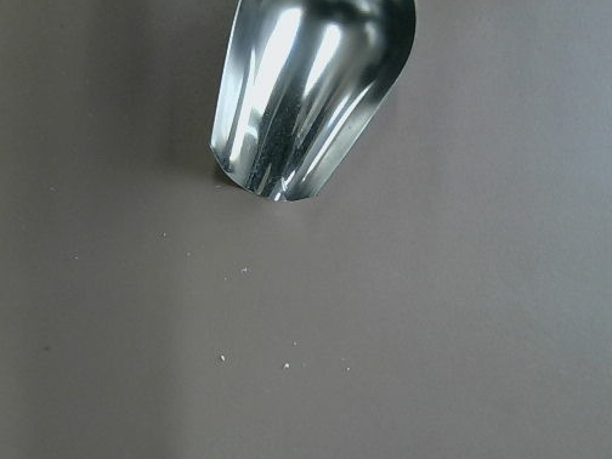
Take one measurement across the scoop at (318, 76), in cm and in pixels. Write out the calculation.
Actual size ≈ 9.2 cm
Edges: (226, 58), (388, 90)
Size in pixels = sqrt((388 - 226)^2 + (90 - 58)^2) = 165 px
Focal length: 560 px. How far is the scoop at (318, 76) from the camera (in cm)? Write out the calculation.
Distance = focal length * actual size / size in pixels = 560 * 9.2 / 165 = 31.2 cm
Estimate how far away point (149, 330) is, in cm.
34.2
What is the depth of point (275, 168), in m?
0.325
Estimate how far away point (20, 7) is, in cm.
33.3
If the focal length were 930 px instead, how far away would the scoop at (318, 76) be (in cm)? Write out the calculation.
Distance = focal length * actual size / size in pixels = 930 * 9.2 / 165 = 51.9 cm
